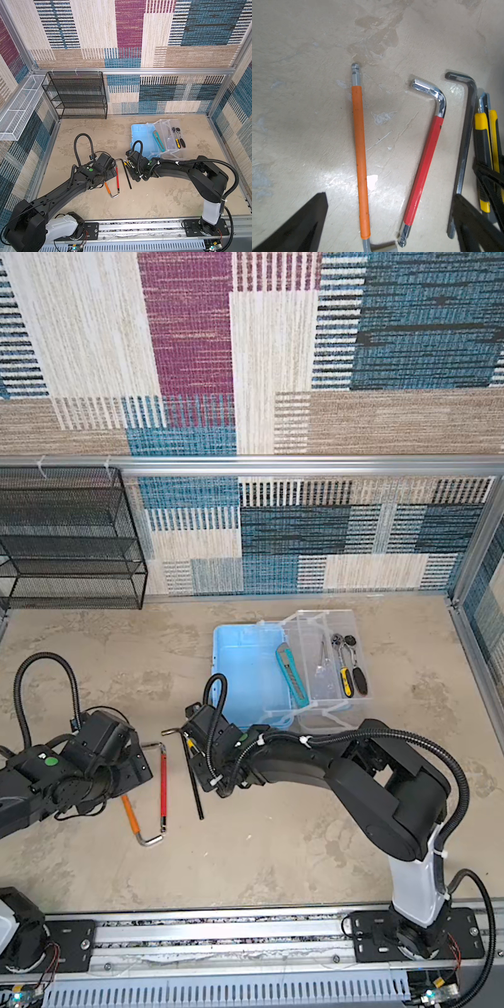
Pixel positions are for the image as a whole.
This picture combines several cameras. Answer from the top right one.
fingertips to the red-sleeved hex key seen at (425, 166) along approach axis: 67 mm
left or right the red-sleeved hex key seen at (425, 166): right
